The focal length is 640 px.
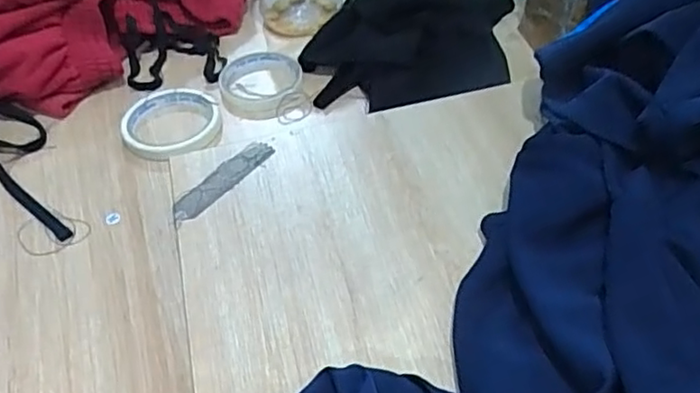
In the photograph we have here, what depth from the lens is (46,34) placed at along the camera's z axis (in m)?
0.637

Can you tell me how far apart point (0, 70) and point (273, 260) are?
362 millimetres

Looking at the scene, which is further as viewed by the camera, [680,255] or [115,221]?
[115,221]

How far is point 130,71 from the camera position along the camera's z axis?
2.261 feet

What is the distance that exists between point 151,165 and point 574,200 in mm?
379

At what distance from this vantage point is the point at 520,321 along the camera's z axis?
0.393 m

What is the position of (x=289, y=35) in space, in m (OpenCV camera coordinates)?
(-0.070, -0.184, 0.729)

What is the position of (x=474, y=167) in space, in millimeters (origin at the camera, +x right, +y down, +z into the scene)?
(101, -24, 517)

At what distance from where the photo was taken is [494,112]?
0.560 m

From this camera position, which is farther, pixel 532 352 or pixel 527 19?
pixel 527 19

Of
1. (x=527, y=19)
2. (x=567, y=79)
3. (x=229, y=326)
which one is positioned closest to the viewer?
(x=229, y=326)

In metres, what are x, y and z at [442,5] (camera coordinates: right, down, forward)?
(0.101, -0.208, 0.695)

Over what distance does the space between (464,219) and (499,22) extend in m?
0.338

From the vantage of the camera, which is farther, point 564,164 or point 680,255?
point 564,164

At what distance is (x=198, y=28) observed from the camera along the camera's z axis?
0.728 metres

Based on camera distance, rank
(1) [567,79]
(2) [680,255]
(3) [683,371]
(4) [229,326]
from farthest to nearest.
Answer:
(1) [567,79] > (4) [229,326] > (2) [680,255] > (3) [683,371]

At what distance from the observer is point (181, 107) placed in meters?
0.647

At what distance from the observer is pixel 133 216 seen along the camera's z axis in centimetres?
55.3

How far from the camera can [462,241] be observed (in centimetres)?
45.6

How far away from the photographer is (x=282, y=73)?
0.671 m

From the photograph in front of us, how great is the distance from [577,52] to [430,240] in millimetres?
190

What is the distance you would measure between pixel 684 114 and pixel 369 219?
0.728 feet

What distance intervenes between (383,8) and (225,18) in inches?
7.25
